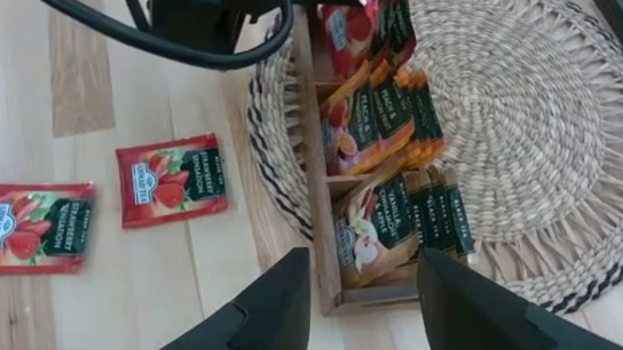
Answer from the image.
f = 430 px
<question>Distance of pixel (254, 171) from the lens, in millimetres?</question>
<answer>342</answer>
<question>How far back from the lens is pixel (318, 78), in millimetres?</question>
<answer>322</answer>
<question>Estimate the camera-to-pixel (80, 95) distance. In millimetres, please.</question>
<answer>356</answer>
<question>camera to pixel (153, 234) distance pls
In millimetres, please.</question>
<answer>314</answer>
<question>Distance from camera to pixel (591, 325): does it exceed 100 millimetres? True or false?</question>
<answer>True.</answer>
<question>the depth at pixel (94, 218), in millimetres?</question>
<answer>315</answer>
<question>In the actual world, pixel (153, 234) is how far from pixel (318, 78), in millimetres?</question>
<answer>166</answer>
